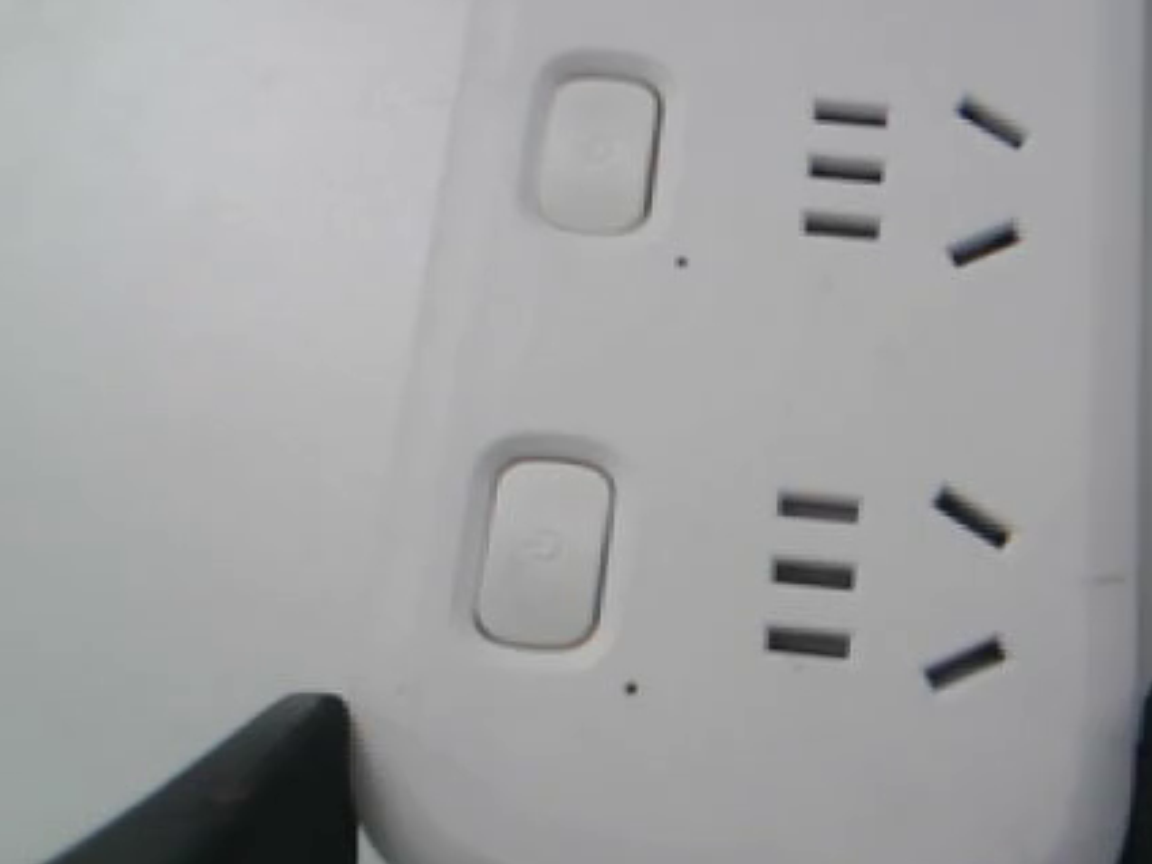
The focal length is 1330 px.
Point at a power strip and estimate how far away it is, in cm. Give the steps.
Position in the image: (762, 582)
Edge pixels: (406, 419), (1134, 427)
Apparent size = √((1134 − 406)² + (427 − 419)²) = 728 px
True size ≈ 6.1 cm
Depth = focal length × true size / apparent size = 1330 × 6.1 / 728 = 11.1 cm
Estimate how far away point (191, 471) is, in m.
0.150
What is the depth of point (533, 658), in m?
0.105
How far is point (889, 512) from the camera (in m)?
0.108
